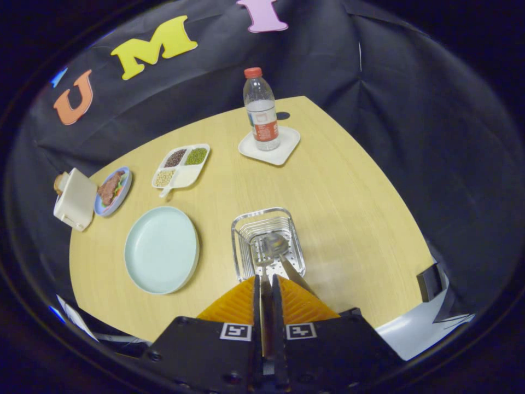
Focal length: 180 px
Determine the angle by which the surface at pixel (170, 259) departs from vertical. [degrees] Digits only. 89
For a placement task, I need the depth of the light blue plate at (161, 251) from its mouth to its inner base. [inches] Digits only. 0.9
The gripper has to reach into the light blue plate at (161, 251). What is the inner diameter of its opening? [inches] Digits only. 7.5
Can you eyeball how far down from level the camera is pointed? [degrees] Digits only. 57
